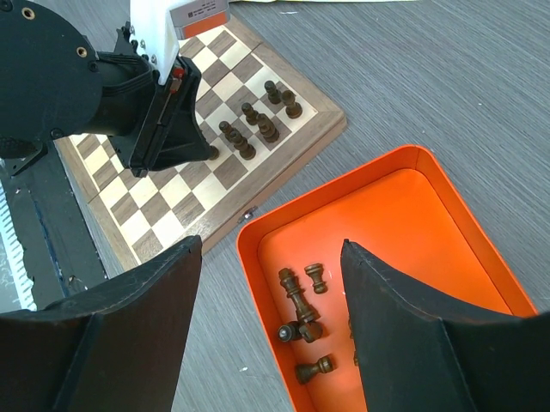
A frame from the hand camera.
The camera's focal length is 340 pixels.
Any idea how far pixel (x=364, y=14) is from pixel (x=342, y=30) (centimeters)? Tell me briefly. The straight-line distance between pixel (x=364, y=14) and pixel (x=342, y=30) is 3.1 centimeters.
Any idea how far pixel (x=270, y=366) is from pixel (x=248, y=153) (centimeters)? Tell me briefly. The straight-line distance between pixel (x=270, y=366) and pixel (x=248, y=153) is 21.2 centimeters.
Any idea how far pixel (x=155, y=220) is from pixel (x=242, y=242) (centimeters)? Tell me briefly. The straight-line distance between pixel (x=155, y=220) and pixel (x=242, y=242) is 12.2 centimeters.
